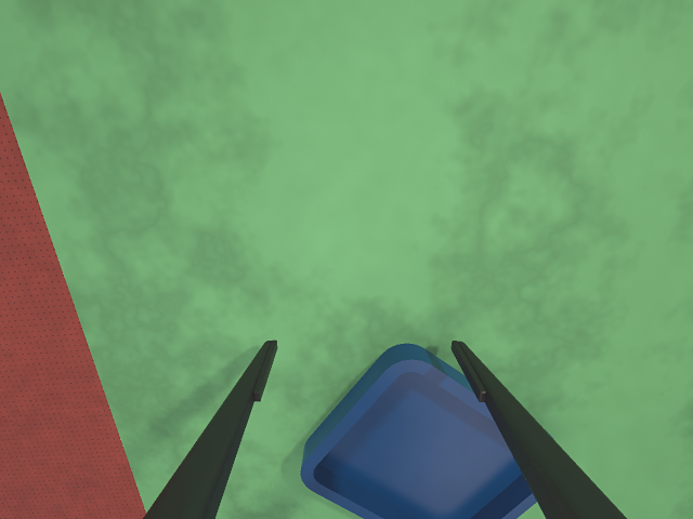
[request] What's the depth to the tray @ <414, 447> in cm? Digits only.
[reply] 16.4
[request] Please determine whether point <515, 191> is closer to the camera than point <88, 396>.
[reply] yes
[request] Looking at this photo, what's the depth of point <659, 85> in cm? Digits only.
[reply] 11.9
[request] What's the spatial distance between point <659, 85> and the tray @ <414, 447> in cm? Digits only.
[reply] 18.7
